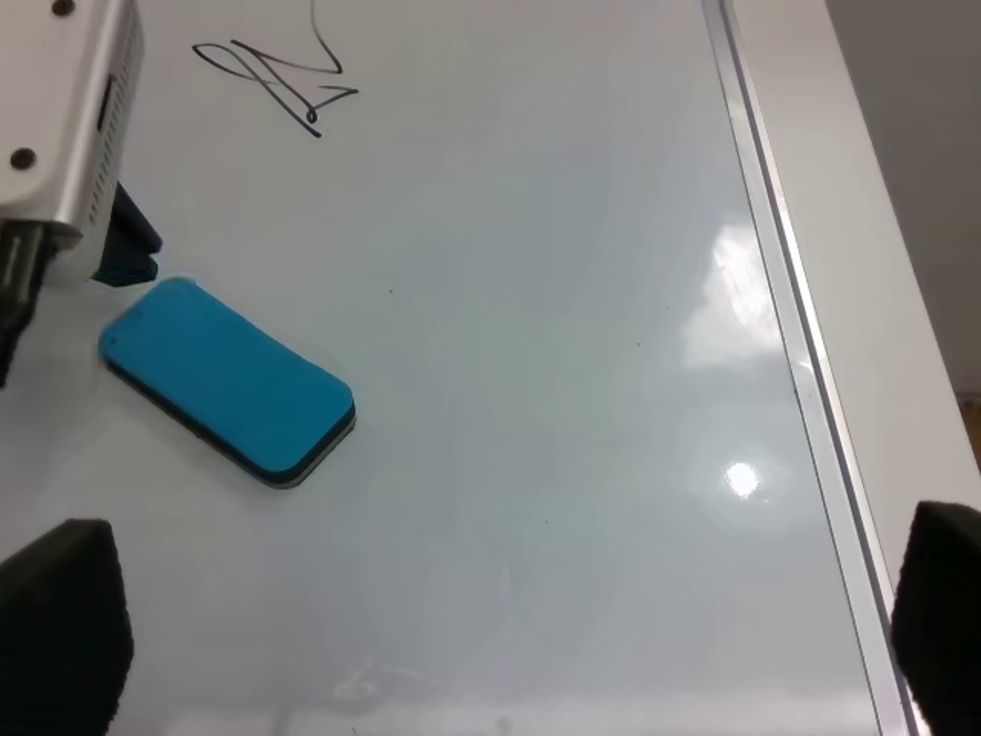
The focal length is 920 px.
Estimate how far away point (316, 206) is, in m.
0.480
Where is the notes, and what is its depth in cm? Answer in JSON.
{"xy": [276, 78], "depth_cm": 53.3}
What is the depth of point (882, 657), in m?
0.116
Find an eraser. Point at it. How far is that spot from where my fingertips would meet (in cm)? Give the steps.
Where the fingertips would meet: pixel (523, 610), depth ~ 12.0 cm
Eraser: pixel (227, 382), depth ~ 39.2 cm
Ahead = object depth - fingertip depth = 39.2 - 12.0 = 27.2 cm
Right of the fingertips ~ -11.4 cm
Down from the fingertips ~ -2.7 cm
Straight-line distance = sqrt(ahead**2 + right**2 + down**2) = sqrt(27.2**2 + (-11.4)**2 + (-2.7)**2) = 29.6 cm
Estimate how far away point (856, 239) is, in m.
0.508
